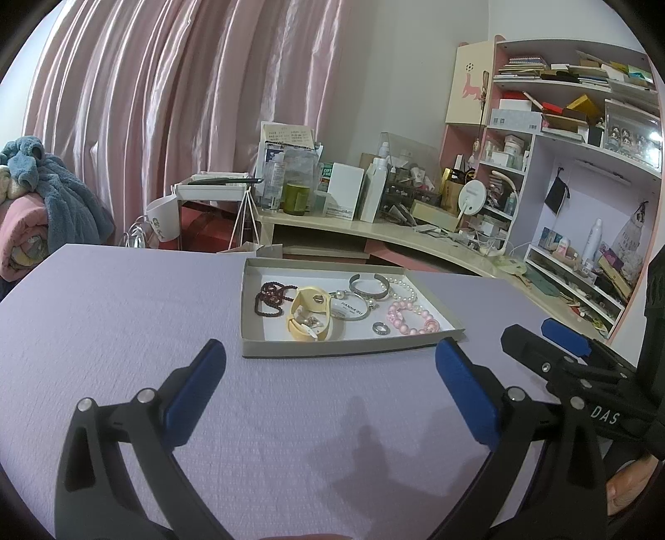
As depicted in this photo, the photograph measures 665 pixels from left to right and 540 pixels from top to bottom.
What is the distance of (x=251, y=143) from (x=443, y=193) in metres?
0.95

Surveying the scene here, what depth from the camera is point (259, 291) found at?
1.173 feet

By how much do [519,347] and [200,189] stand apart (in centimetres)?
72.0

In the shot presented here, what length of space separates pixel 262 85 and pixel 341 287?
0.97m

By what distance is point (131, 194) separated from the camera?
2.612ft

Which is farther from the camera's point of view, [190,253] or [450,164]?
[450,164]

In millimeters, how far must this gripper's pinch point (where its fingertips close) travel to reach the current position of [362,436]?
127

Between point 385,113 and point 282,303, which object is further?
point 385,113

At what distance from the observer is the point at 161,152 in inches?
30.39

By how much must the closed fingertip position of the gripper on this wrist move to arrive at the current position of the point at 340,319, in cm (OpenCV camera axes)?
(1.2, 3.0, 20.9)

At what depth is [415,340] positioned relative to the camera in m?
0.30

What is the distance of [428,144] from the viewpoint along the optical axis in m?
1.17

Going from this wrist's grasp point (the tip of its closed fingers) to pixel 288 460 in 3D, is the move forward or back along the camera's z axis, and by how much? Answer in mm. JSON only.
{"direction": "forward", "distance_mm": 26}

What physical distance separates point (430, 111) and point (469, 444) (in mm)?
1412

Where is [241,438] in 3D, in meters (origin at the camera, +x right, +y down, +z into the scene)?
(-0.073, 0.135, 0.165)

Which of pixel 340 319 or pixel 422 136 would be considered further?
pixel 422 136

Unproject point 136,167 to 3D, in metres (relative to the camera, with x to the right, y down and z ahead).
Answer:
(-0.806, -0.432, 0.762)

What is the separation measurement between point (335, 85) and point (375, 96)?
20.7 cm

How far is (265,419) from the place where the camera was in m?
0.19

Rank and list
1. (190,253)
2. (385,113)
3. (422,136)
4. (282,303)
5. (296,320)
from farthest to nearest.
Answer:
(422,136) → (385,113) → (190,253) → (282,303) → (296,320)

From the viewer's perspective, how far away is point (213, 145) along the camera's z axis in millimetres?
842

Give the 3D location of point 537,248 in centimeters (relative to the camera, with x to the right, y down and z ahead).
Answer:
(80.8, -9.0, 76.4)

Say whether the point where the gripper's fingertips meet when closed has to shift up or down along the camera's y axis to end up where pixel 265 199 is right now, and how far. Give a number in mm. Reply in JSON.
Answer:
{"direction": "up", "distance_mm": 256}

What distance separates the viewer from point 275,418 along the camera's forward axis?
0.19 meters

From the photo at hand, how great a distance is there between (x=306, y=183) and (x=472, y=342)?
0.68 m

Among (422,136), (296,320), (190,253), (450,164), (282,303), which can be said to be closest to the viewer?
(296,320)

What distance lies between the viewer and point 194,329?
10.33 inches
